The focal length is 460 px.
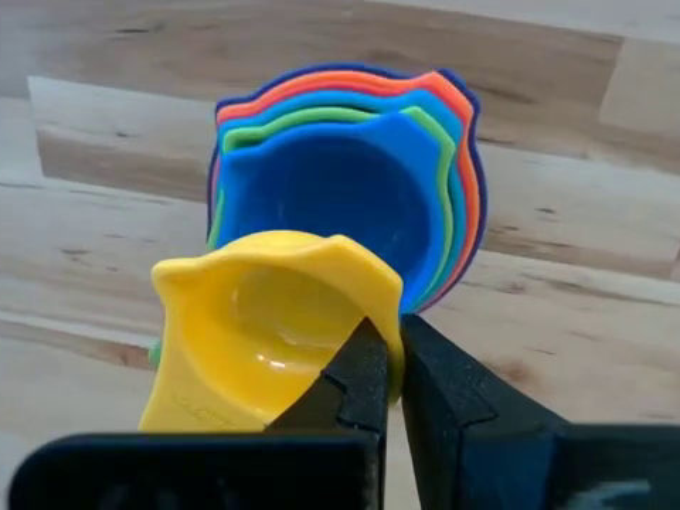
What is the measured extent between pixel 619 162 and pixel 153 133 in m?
0.19

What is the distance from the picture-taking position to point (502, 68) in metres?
0.17

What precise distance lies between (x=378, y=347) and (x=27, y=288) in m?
0.23

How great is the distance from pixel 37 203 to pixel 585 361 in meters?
0.27

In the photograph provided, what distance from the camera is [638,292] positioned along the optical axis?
0.20 meters

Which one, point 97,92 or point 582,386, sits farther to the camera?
point 582,386

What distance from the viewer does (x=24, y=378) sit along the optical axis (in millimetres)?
272

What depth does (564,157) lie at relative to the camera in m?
0.18

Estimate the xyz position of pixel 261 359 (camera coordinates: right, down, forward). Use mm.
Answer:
(-20, 27, 121)

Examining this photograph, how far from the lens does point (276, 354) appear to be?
12.2cm

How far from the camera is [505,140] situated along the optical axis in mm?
177

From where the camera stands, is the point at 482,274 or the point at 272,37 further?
the point at 482,274

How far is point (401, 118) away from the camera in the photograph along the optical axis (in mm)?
114

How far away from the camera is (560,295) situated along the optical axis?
7.90 inches

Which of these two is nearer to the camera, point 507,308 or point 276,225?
point 276,225

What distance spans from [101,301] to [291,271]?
0.17m

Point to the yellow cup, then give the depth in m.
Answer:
(265,333), 0.121 m

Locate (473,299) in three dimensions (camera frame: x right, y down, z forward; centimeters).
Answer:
(6.1, 2.0, 20.7)
